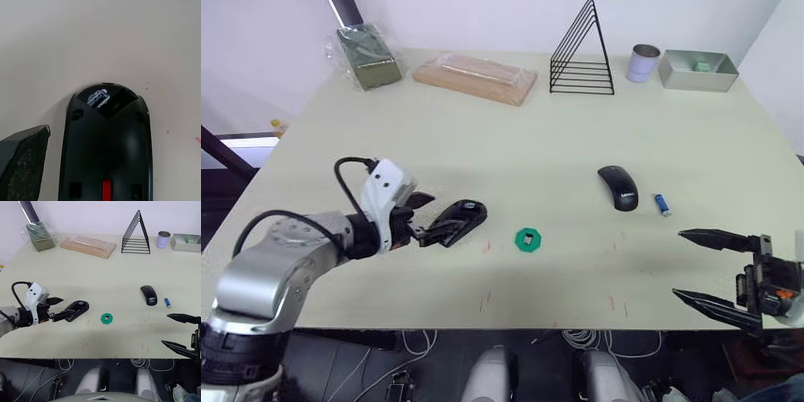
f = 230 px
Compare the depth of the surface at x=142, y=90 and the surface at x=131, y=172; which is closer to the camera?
the surface at x=131, y=172
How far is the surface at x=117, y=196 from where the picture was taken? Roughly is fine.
13 centimeters
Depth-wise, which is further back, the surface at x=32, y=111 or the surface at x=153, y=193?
the surface at x=32, y=111
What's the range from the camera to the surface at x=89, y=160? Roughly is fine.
14 centimeters
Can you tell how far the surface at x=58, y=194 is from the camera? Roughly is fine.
15 centimeters
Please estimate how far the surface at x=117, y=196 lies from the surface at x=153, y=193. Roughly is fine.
3 centimeters
